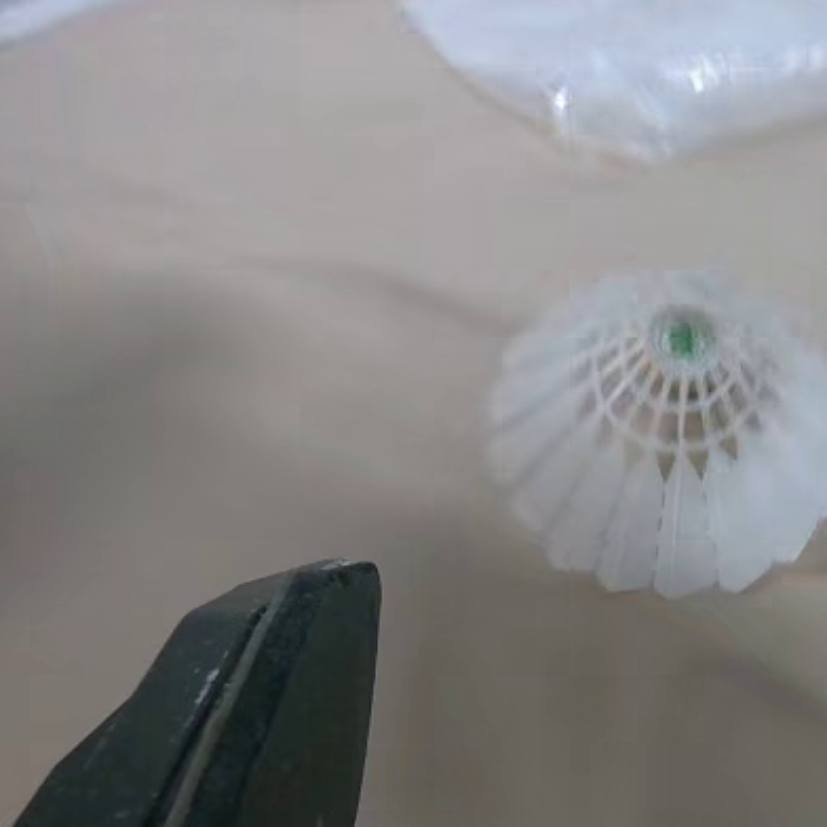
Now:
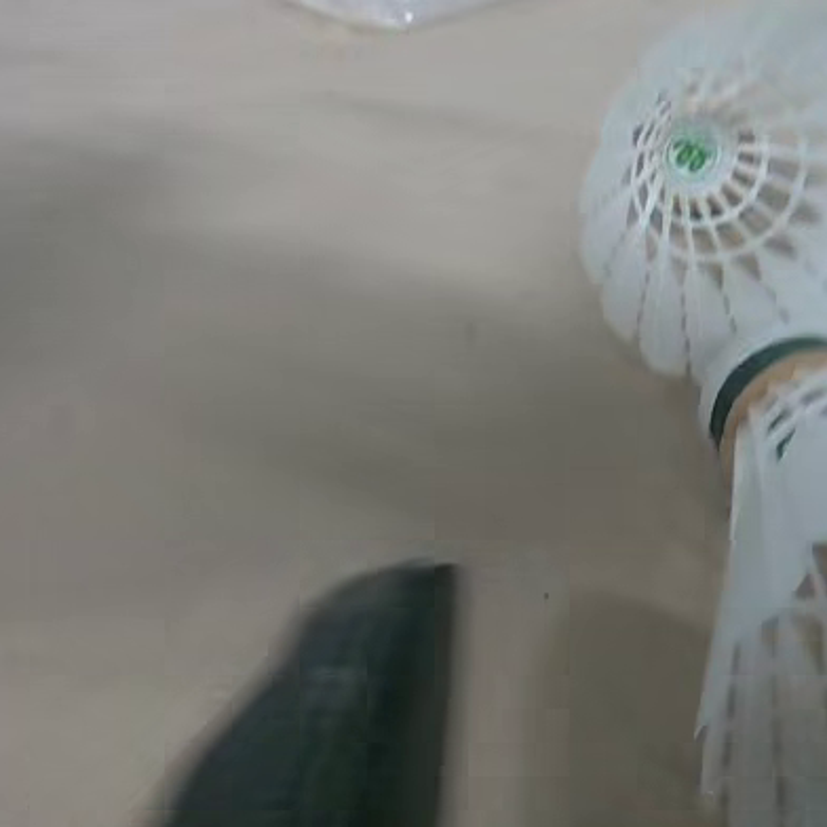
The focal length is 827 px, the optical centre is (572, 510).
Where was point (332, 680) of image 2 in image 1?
on the gripper
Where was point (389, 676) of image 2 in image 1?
on the gripper
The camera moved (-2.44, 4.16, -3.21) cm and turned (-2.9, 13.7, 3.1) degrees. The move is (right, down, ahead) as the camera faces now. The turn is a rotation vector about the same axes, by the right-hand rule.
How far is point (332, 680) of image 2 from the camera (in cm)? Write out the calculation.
Same point in image 1: it moves with the camera, so can't triangulate
Estimated depth ~ 6.8 cm
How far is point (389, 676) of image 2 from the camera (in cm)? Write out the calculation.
Same point in image 1: it moves with the camera, so can't triangulate
Estimated depth ~ 6.9 cm
